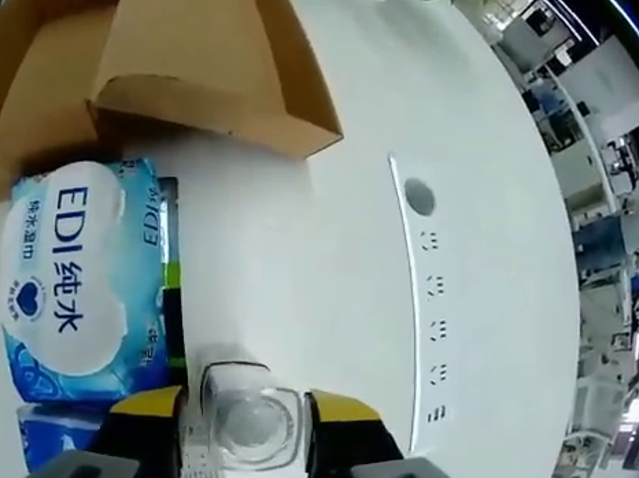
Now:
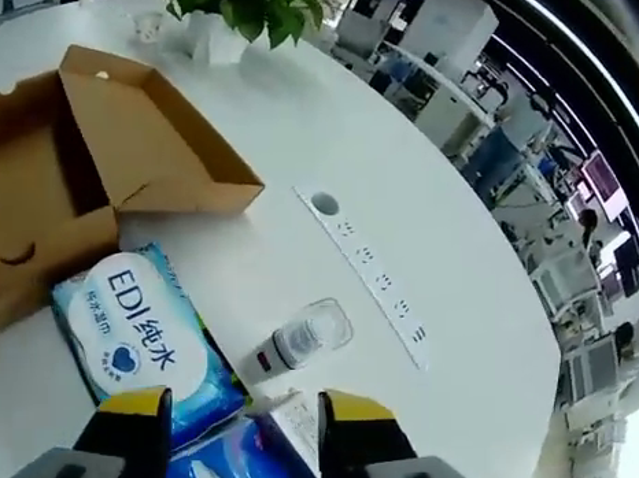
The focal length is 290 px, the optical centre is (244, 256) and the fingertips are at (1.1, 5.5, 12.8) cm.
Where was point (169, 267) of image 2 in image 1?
[155, 198]
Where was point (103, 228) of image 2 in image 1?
[74, 123]
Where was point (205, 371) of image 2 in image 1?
[111, 358]
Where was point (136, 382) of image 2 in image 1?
[31, 333]
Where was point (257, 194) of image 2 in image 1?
[331, 143]
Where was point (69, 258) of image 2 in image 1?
[40, 152]
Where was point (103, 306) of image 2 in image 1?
[38, 224]
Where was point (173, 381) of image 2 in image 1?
[65, 352]
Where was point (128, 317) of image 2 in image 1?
[55, 249]
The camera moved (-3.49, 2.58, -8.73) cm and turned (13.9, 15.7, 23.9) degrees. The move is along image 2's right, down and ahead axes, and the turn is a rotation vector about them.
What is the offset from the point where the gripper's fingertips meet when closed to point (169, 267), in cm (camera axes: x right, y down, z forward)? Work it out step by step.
Same point in image 1: (155, 198)
Lens distortion: small
Corrected for the turn = (155, 198) rotated by (-13.9, -15.7, -23.9) degrees = (56, 329)
Shift in x = 56 - 169 = -113 px
Pixels from centre = 56 - 244 = -188 px
Depth = (focal length × move right - pixels from centre × move ahead) / shift = (290 × (-3.49) - (-188) × (-8.73)) / (-113) = (-1012.1 - 1641.24) / (-113) = -2653.34 / (-113) = 23.5 cm
Right of the camera = (x - centre x) × depth / focal length = (169 - 244) × 23.5 / 290 = -6.1 cm
Down from the camera = (y - centre y) × depth / focal length = (267 - 256) × 23.5 / 290 = 0.9 cm
From the fingertips = (right, down, depth) - fingertips = (-6.1, 0.9, 23.5) - (1.1, 5.5, 12.8) = (-7.2, -4.6, 10.7) cm
Between the fingers? no
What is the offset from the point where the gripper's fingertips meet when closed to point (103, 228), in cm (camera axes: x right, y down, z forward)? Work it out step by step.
Same point in image 1: (74, 123)
Lens distortion: too large to triangulate
Depth ≈ 19.0 cm
Right of the camera ≈ -10.1 cm
Down from the camera ≈ -2.1 cm
From the fingertips = (right, down, depth) - fingertips = (-10.1, -2.1, 19.0) - (1.1, 5.5, 12.8) = (-11.2, -7.6, 6.2) cm
Between the fingers? no
